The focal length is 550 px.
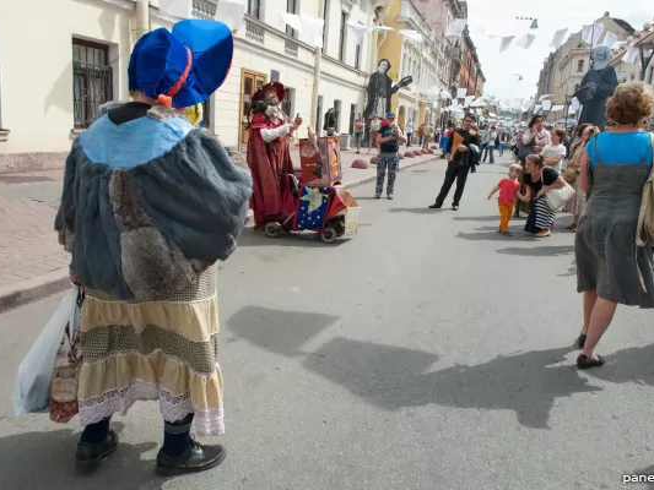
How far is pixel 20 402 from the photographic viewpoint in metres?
2.27

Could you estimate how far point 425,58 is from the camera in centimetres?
4594

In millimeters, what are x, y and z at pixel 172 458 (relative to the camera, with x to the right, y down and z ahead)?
(-652, 903, 2318)

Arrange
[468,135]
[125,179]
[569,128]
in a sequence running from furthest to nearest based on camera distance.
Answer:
[569,128], [468,135], [125,179]

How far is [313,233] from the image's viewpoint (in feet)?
24.6

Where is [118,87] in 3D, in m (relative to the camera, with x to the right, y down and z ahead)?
(-4.58, -3.46, 12.08)

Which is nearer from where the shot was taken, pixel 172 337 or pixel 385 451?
pixel 172 337

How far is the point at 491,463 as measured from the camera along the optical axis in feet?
8.30

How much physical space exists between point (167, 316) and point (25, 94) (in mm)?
9610

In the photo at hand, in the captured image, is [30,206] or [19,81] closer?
[30,206]

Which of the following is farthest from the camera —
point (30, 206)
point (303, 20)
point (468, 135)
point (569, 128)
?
point (569, 128)

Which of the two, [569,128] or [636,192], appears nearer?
[636,192]

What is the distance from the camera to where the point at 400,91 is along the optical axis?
41150 millimetres

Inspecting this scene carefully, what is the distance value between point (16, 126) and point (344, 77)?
19.8m

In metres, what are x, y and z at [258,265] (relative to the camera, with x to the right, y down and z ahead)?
(-0.72, 0.21, 5.75)

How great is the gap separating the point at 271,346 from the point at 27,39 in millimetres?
8873

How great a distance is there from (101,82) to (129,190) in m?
11.3

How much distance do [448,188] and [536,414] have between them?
7386mm

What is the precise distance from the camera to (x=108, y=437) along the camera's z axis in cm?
247

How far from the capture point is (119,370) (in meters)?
2.21

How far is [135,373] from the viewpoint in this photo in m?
2.25

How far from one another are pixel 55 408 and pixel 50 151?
31.4 feet

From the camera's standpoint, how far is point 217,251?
1.97 m
